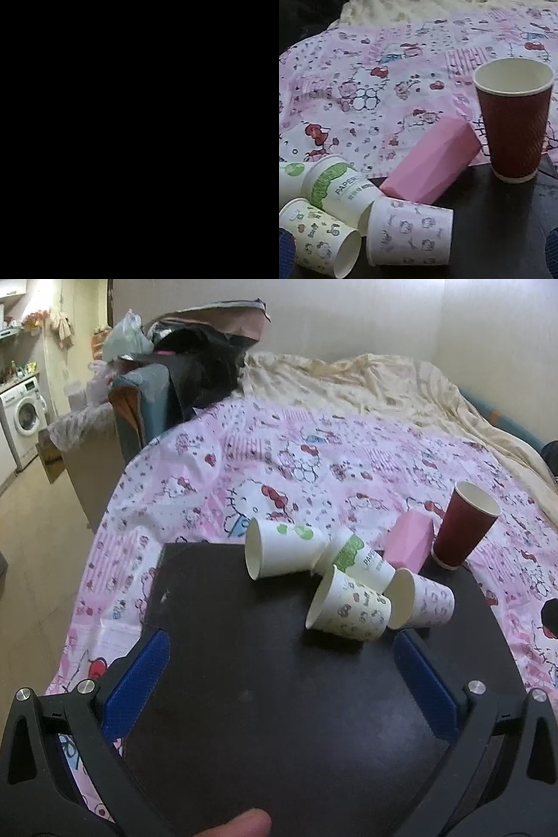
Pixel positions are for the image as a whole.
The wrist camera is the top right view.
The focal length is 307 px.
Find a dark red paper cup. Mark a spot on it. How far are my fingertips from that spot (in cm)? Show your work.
Where the fingertips would meet: pixel (422, 227), depth ~ 12.9 cm
Dark red paper cup: pixel (514, 121), depth ~ 29.2 cm
Ahead = object depth - fingertip depth = 29.2 - 12.9 = 16.3 cm
Right of the fingertips ~ 9.3 cm
Down from the fingertips ~ -5.8 cm
Distance = sqrt(ahead**2 + right**2 + down**2) = sqrt(16.3**2 + 9.3**2 + (-5.8)**2) = 19.6 cm
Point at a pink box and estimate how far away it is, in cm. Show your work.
Location: (432, 163)
Opposite edges: (414, 146), (453, 182)
Apparent size = sqrt((453 - 414)**2 + (182 - 146)**2) = 53 px
Actual size ~ 5.9 cm
Depth = focal length * actual size / apparent size = 307 * 5.9 / 53 = 34.2 cm
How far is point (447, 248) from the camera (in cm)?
25.4
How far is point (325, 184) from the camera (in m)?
0.314
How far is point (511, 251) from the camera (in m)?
0.281
